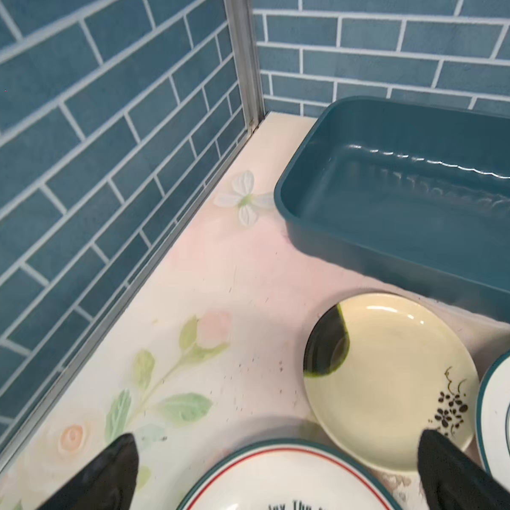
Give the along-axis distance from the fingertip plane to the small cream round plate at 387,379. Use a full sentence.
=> The axial distance from the jaws to the small cream round plate at 387,379 is 13.9 cm.
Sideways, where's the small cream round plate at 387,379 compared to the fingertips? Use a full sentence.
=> To line the gripper up with the small cream round plate at 387,379, it needs to move 10.8 cm right.
